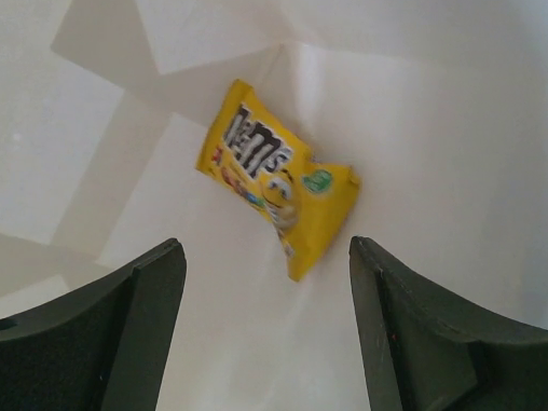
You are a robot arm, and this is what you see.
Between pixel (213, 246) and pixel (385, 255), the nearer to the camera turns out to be pixel (385, 255).
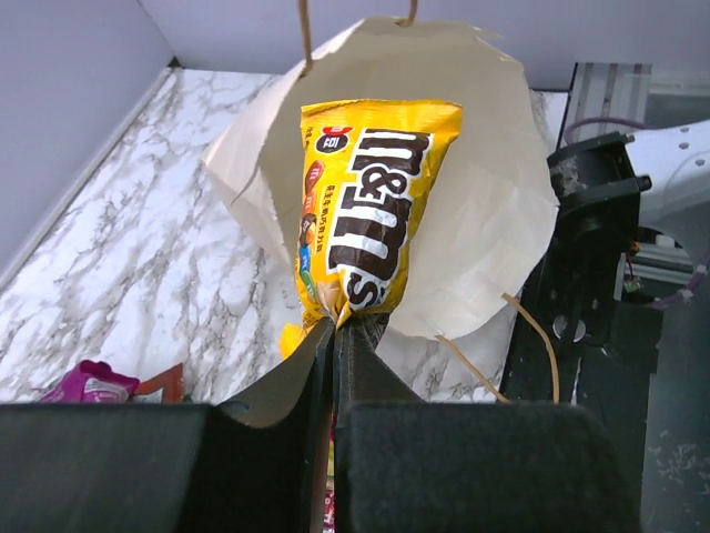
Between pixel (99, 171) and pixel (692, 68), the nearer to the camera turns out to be pixel (692, 68).
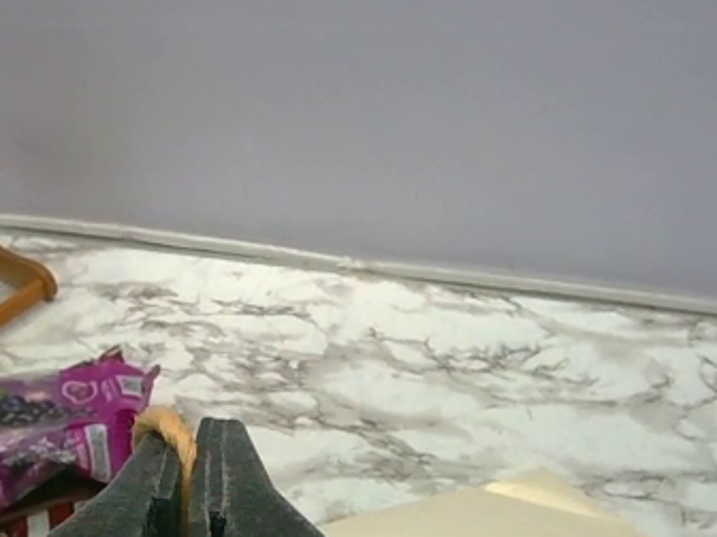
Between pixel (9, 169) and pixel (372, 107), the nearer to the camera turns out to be pixel (372, 107).
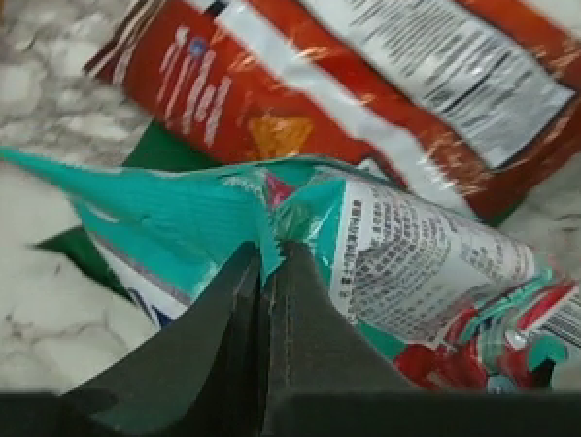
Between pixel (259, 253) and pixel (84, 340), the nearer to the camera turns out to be pixel (259, 253).
